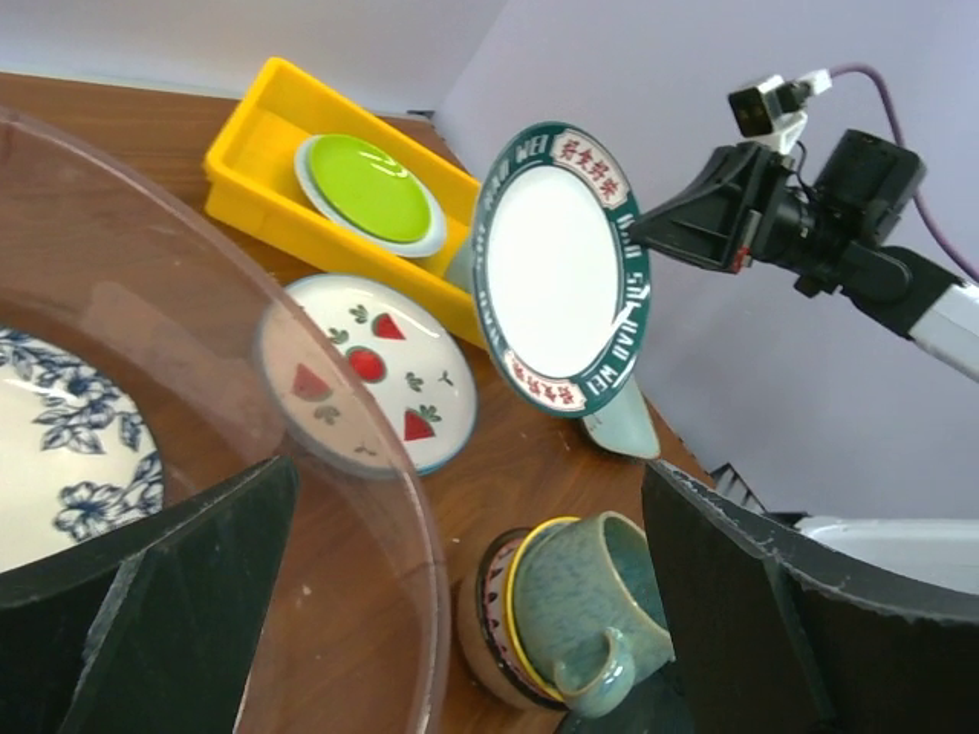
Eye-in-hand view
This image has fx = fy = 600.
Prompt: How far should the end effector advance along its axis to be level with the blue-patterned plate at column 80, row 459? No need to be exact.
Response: 12cm.

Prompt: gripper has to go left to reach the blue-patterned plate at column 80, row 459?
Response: Yes.

